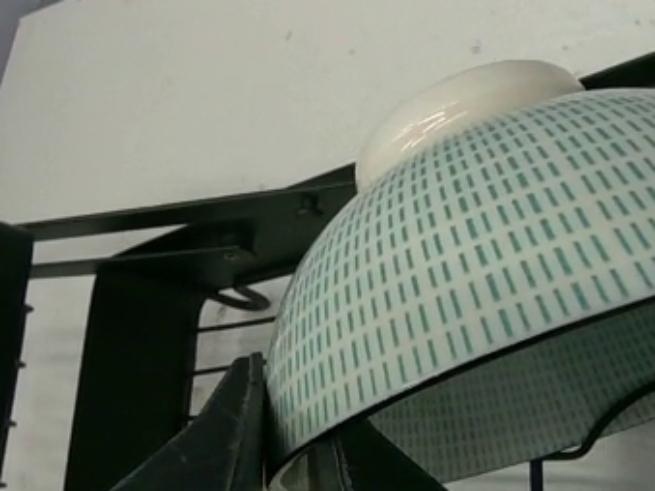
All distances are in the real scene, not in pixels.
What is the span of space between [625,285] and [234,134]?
0.292m

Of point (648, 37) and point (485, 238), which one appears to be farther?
point (648, 37)

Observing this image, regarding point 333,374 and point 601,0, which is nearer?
point 333,374

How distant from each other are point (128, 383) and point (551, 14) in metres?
0.195

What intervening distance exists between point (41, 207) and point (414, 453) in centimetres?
36.2

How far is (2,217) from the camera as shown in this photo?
500mm

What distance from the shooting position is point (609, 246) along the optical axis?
86 millimetres

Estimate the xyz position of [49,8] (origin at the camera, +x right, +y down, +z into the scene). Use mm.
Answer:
(-200, -170, 545)

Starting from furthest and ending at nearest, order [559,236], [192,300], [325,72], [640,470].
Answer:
[325,72] > [192,300] > [640,470] > [559,236]

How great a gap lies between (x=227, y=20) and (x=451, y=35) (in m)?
0.145

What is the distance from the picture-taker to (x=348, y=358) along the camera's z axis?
0.098m

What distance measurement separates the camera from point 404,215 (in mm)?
107

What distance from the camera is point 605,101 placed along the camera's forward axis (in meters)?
0.109

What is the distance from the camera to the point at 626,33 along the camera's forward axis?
244 mm

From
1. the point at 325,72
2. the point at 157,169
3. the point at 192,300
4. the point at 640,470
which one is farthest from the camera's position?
the point at 157,169

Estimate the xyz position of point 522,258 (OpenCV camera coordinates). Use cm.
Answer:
(2.3, 0.2, 9.0)

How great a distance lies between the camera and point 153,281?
0.286 metres

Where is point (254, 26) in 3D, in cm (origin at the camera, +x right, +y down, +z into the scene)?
(-3.6, -10.6, 37.4)

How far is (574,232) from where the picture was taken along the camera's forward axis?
0.089 m

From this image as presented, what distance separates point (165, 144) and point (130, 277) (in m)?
0.132

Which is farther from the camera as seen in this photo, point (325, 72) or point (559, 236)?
point (325, 72)

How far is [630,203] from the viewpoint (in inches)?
3.53
